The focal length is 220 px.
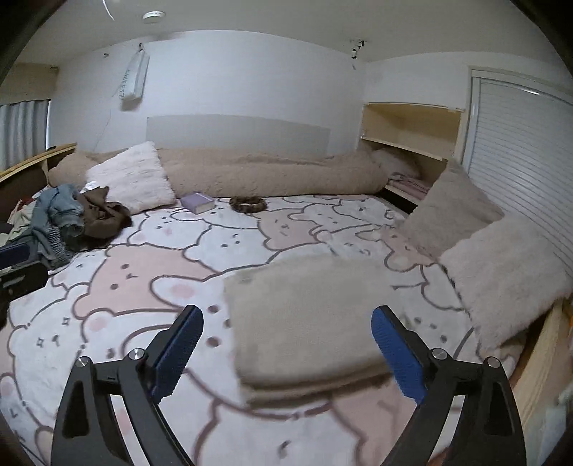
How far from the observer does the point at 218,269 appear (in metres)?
0.542

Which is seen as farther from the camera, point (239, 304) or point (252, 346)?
point (239, 304)

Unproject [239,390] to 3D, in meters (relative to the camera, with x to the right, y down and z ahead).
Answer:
(-0.074, 0.215, 0.275)

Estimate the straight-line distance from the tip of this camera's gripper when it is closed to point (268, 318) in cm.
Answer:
22.1

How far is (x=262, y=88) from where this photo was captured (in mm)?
1032

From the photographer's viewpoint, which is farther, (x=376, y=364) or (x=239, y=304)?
(x=239, y=304)

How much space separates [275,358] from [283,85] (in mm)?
1347

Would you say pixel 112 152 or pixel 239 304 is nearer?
pixel 239 304

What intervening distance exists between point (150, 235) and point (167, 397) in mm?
543

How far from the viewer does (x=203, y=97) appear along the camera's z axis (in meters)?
0.969

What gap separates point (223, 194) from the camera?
3.154 feet

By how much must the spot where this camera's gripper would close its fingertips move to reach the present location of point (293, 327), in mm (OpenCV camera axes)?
(7, 86, 190)

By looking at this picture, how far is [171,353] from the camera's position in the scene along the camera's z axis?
0.073 metres

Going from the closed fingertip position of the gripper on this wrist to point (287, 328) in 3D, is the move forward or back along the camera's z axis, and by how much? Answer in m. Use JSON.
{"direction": "forward", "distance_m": 0.190}

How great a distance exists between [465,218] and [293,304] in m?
0.721

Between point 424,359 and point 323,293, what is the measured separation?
30.9 centimetres

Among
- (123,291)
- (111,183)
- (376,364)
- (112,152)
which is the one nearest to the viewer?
(376,364)

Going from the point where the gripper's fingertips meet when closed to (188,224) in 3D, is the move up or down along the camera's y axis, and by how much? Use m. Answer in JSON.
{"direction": "up", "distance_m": 0.112}

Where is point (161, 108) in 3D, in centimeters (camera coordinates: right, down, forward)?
(-71.9, -77.7, 92.0)

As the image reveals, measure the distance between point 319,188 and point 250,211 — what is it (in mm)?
433

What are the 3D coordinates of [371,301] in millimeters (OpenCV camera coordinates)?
(143, 95, 354)

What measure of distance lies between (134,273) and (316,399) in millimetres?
500

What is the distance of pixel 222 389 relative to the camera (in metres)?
0.271

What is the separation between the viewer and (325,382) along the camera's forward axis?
0.266m

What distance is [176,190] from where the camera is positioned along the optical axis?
0.879 metres

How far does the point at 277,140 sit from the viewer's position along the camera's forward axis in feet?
4.003

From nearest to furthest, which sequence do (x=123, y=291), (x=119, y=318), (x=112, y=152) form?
(x=119, y=318)
(x=123, y=291)
(x=112, y=152)
